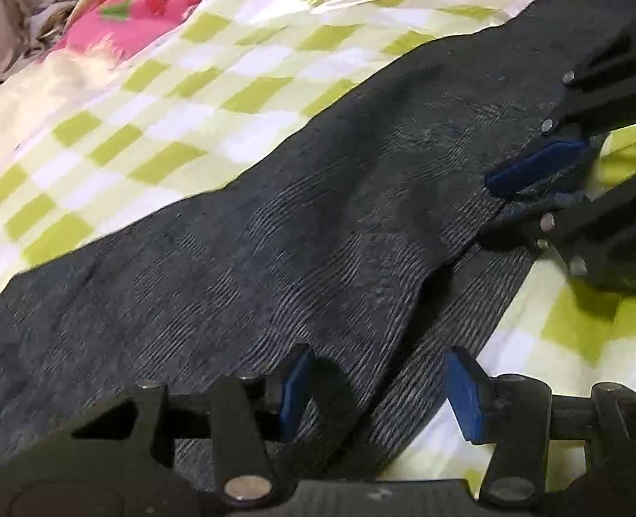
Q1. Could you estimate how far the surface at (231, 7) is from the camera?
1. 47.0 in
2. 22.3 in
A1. 2

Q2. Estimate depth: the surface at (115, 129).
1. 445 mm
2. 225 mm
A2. 1

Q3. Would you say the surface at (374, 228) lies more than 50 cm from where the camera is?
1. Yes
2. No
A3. 2

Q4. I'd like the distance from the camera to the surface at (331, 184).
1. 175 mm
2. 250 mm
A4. 2

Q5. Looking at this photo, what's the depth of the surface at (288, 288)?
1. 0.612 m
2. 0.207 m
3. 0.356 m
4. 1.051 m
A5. 2

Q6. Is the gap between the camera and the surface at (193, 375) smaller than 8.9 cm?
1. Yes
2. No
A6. 2

